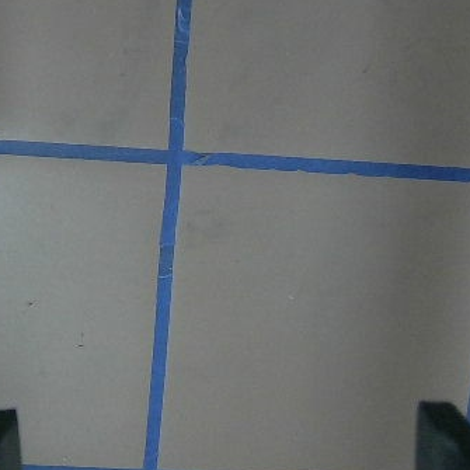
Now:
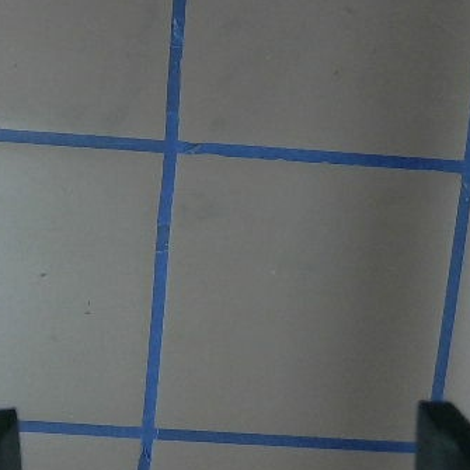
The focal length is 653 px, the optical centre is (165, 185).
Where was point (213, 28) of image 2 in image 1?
[224, 20]
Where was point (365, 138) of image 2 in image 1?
[397, 145]
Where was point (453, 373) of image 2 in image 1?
out of view
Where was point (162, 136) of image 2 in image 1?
[165, 146]
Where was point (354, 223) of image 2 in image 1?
[383, 242]
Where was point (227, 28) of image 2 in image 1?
[241, 20]
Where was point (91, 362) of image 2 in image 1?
[87, 400]
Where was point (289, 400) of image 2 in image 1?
[308, 437]
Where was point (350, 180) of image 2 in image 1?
[379, 193]
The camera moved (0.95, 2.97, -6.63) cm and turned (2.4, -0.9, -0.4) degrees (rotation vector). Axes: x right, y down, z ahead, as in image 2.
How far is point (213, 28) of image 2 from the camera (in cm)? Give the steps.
Same point in image 1: (224, 20)
Lens distortion: small
Corrected for the turn = (224, 20) rotated by (-2.4, 0.9, 0.4) degrees = (235, 49)
Shift in x = 235 − 213 = 22 px
Pixels from centre = 235 − 165 = 70 px
Depth = (focal length × move right − pixels from centre × move ahead) ÷ shift = (653 × 0.95 − 70 × (-6.63)) ÷ 22 = (620.35 − (-464.1)) ÷ 22 = 1084.45 ÷ 22 = 49.3 cm
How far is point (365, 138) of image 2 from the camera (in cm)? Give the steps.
Same point in image 1: (397, 145)
Lens distortion: small
Corrected for the turn = (397, 145) rotated by (-2.4, 0.9, 0.4) degrees = (408, 174)
Shift in x = 408 − 365 = 43 px
Pixels from centre = 408 − 165 = 243 px
Depth = (focal length × move right − pixels from centre × move ahead) ÷ shift = (653 × 0.95 − 243 × (-6.63)) ÷ 43 = (620.35 − (-1611.09)) ÷ 43 = 2231.44 ÷ 43 = 51.9 cm
